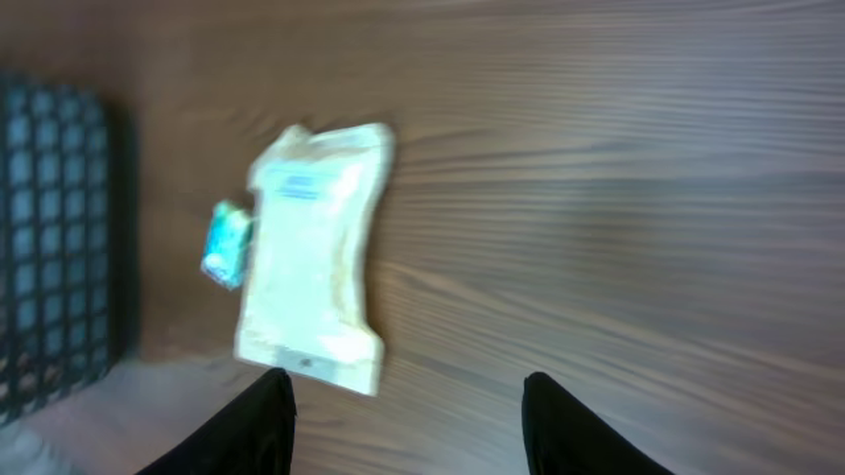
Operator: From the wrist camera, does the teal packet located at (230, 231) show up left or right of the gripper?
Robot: Looks like left.
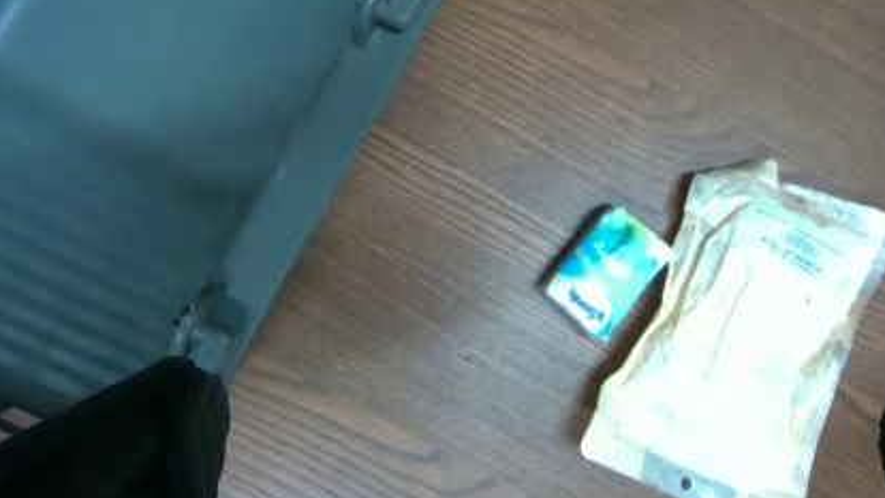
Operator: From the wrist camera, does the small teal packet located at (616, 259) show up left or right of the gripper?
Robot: Looks like right.
